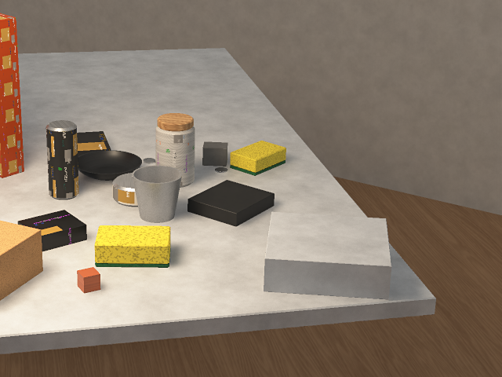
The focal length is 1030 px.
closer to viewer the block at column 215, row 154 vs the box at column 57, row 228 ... the box
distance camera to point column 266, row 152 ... 2.00 m
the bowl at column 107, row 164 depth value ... 1.99 m
